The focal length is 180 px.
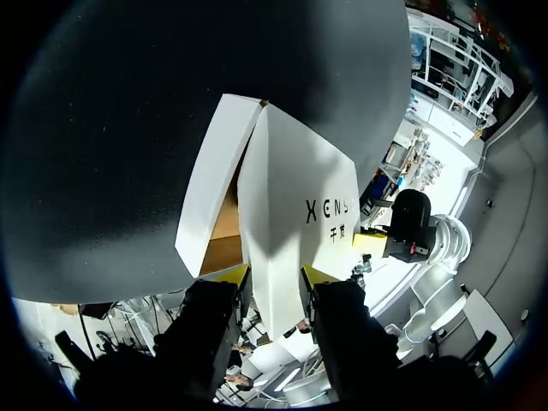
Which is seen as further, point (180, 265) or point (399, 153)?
point (399, 153)

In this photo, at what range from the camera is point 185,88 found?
8.4 centimetres

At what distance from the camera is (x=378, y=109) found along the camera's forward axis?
30.7 cm

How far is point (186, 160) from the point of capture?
0.378ft

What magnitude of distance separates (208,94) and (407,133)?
13.261 ft

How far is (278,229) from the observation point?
0.103 metres

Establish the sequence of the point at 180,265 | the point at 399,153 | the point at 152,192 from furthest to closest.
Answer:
1. the point at 399,153
2. the point at 180,265
3. the point at 152,192

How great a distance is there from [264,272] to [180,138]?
10.1cm

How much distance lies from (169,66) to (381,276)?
5.397 meters

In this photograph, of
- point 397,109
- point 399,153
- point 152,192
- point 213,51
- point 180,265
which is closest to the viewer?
point 213,51

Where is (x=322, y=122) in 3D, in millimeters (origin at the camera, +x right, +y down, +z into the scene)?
(57, -96, 200)

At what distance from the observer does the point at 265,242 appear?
10.1cm

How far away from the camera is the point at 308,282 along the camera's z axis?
9.3 cm

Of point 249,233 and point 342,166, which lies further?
point 342,166

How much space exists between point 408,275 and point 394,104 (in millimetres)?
5090

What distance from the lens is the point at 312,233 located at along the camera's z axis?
5.32 inches

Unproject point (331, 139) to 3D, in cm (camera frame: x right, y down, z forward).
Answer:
(8.0, -8.8, 24.1)

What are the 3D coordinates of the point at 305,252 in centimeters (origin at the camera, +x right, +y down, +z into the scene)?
(2.2, 3.7, 12.8)

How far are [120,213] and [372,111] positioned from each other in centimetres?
40.9

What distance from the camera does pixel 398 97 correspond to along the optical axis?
1.215ft

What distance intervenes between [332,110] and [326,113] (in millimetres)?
14

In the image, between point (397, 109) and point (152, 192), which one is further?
point (397, 109)

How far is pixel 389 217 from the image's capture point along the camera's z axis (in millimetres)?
3764
